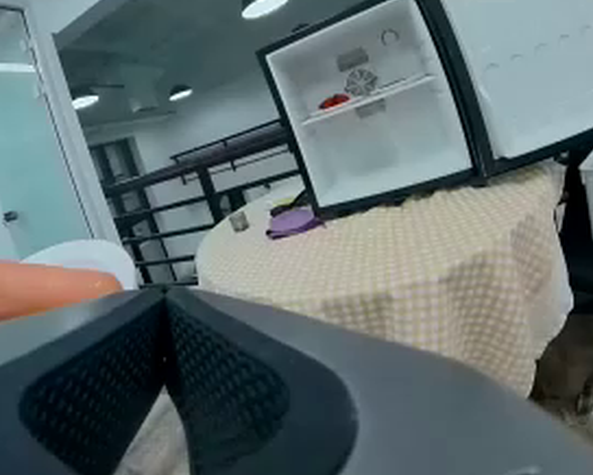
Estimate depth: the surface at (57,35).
56.5 in.
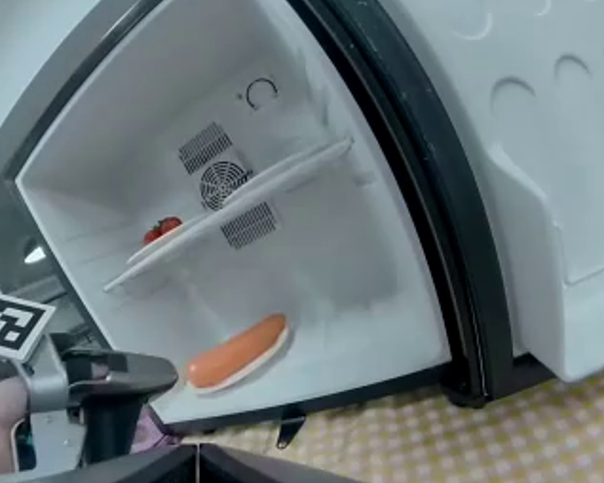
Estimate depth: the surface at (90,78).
8.8 in.
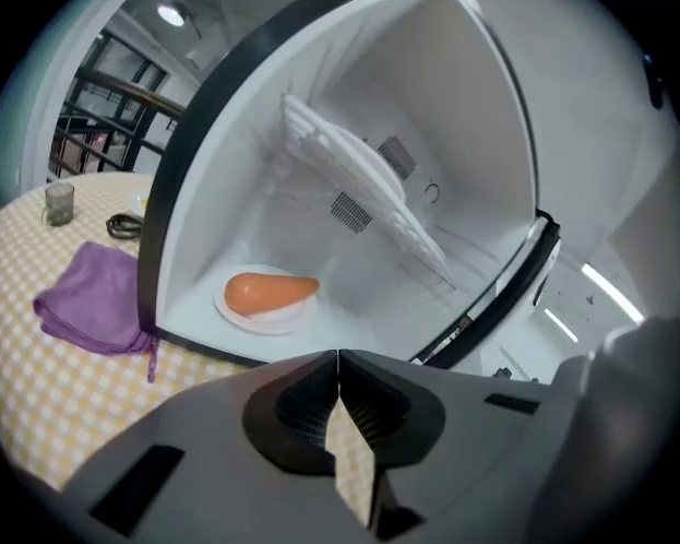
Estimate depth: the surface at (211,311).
5.5 in.
